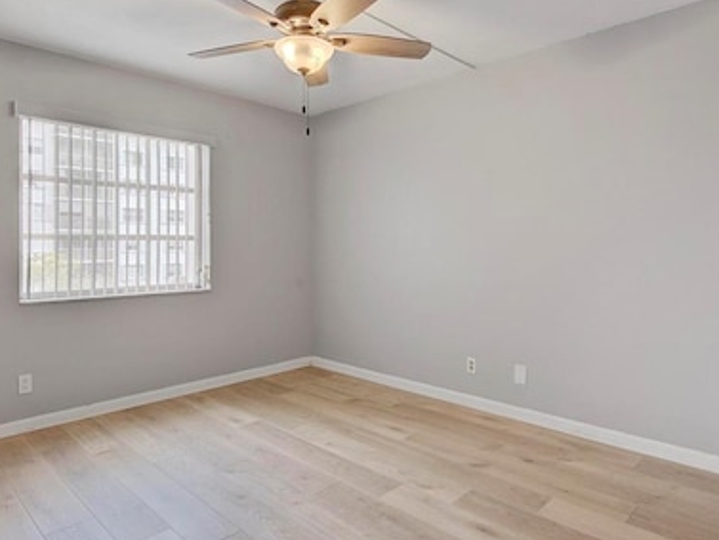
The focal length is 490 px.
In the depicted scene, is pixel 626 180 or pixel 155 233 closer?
pixel 626 180

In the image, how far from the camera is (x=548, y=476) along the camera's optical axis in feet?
8.91

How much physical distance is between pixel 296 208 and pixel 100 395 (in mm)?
2393

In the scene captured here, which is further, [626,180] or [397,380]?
[397,380]

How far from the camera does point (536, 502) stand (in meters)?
2.44

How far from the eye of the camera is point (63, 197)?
3.33 m

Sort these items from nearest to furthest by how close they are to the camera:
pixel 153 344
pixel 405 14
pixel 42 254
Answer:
pixel 405 14 < pixel 42 254 < pixel 153 344

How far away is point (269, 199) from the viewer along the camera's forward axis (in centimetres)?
463

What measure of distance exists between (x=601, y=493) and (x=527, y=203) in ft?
6.00

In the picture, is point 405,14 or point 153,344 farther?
point 153,344

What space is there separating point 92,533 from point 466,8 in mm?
3210

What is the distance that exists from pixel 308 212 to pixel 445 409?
2352 mm

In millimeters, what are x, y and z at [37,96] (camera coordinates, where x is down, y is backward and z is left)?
(-1188, -3151, 2205)

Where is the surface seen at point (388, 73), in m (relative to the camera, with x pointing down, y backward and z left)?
(-1.54, -3.72, -0.21)

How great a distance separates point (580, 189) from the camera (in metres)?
3.21

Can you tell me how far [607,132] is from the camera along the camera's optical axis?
10.1 feet

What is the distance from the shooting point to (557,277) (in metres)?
3.35

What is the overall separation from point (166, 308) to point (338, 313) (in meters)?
1.62

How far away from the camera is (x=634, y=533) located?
220cm

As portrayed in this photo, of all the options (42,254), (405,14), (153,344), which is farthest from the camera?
(153,344)

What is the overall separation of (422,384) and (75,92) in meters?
3.48

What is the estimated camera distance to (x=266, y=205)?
4.61m

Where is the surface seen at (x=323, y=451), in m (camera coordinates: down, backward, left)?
(1.08, -2.99, 0.23)
